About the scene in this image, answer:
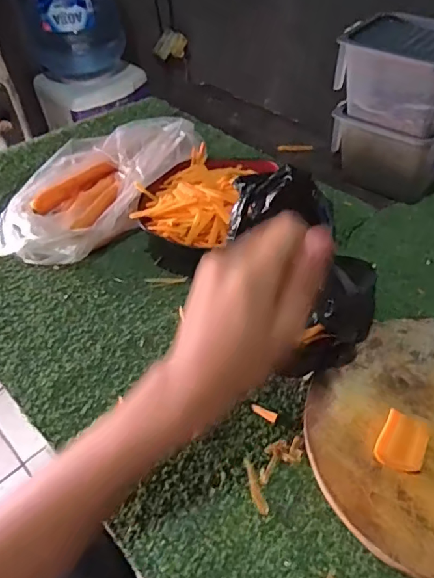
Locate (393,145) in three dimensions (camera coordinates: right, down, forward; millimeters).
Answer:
(226, -183, 605)

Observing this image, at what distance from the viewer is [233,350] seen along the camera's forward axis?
0.903ft

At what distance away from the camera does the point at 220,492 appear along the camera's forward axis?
397 millimetres

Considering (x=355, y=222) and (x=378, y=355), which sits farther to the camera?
(x=355, y=222)

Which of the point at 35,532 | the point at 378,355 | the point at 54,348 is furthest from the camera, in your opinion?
the point at 54,348

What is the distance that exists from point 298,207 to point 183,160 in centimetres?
27.1

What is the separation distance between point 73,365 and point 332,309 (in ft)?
0.88

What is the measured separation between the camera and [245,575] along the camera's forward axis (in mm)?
354

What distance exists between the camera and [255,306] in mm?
271

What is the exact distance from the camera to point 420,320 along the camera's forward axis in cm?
48.5

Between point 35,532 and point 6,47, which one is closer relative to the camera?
point 35,532

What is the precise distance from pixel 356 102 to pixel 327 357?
0.36 metres

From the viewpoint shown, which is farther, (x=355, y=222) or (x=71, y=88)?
(x=71, y=88)

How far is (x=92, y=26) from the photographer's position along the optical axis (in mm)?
1371

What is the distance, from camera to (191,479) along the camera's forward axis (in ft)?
1.33

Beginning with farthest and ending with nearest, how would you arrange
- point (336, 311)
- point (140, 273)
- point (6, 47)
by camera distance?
1. point (6, 47)
2. point (140, 273)
3. point (336, 311)

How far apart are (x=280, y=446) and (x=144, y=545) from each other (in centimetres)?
13.2

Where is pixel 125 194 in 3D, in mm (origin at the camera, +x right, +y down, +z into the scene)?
(-113, -118, 610)

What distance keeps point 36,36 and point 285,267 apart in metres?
1.53

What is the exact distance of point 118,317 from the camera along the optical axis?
54.6 centimetres

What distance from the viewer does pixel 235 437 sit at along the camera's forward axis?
430 mm

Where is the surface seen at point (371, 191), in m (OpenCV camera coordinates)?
(0.226, -0.142, 0.696)

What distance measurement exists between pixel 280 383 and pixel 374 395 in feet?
0.29
